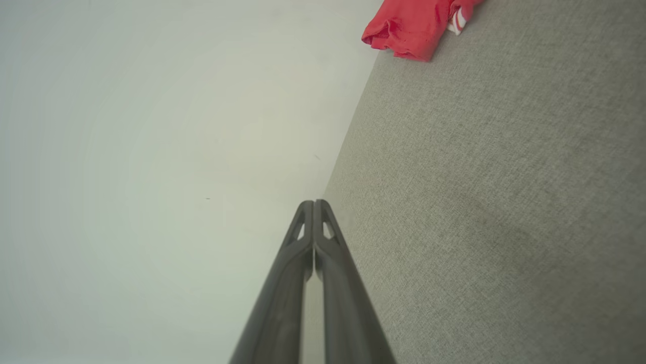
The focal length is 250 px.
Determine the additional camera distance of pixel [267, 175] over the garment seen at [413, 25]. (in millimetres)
396 mm

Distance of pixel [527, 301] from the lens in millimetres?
125 mm

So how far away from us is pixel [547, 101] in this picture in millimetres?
132 mm

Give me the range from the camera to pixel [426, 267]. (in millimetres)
190 mm

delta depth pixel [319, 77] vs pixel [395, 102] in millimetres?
250 mm

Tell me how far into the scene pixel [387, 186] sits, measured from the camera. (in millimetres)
265 mm

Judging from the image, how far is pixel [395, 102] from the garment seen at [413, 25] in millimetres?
78 mm

